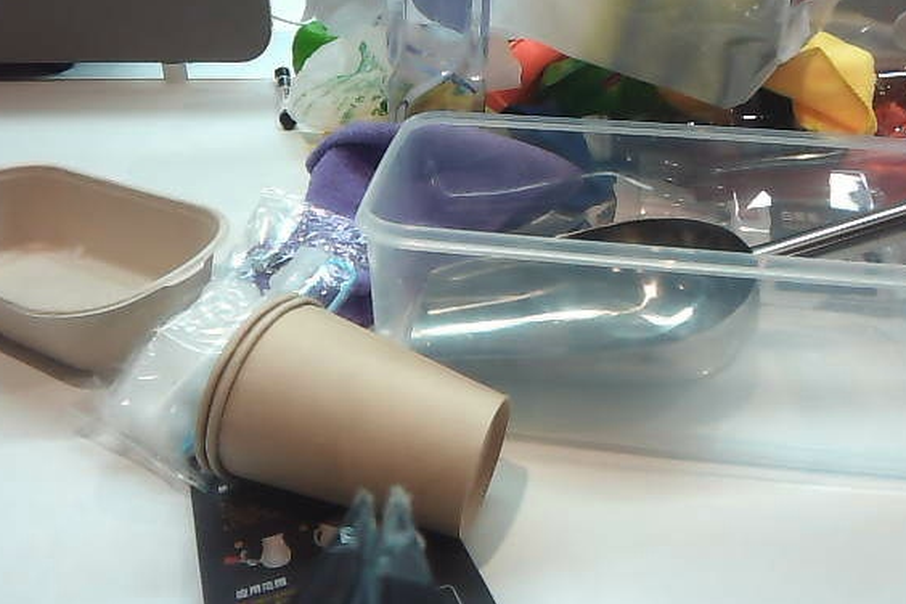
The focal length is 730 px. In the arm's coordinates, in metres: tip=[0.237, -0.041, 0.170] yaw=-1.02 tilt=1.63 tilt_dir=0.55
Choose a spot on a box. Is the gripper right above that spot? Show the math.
Box: at (795, 362)
Where the gripper would land: below the image
Error right in the image ≈ 0.144 m
Error up in the image ≈ 0.170 m
Image right, in the arm's axes = (cos(yaw), sin(yaw)) = (cos(-1.02), sin(-1.02)) = (0.523, -0.852)
Image up, in the arm's axes = (-sin(yaw), cos(yaw)) = (0.852, 0.523)
Move = error right × image right + error up × image up = 0.144 × (0.523, -0.852) + 0.170 × (0.852, 0.523) = (0.220, -0.034) m
Target = tip + move = (0.237, -0.041) + (0.220, -0.034) = (0.457, -0.075) m
Distance to move = √(0.220² + (-0.034)²) = 0.223 m
Lined up (within 0.02 m)? 0.223 ≥ 0.02, so no
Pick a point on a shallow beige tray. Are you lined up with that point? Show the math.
Shallow beige tray: at (60, 261)
Where the gripper would land: below the image
Error right in the image ≈ -0.226 m
Error up in the image ≈ 0.320 m
Image right, in the arm's axes = (cos(yaw), sin(yaw)) = (cos(-1.02), sin(-1.02)) = (0.523, -0.852)
Image up, in the arm's axes = (-sin(yaw), cos(yaw)) = (0.852, 0.523)
Move = error right × image right + error up × image up = -0.226 × (0.523, -0.852) + 0.320 × (0.852, 0.523) = (0.154, 0.360) m
Target = tip + move = (0.237, -0.041) + (0.154, 0.360) = (0.391, 0.319) m
Distance to move = √(0.154² + 0.360²) = 0.392 m
Lined up (within 0.02 m)? 0.392 ≥ 0.02, so no
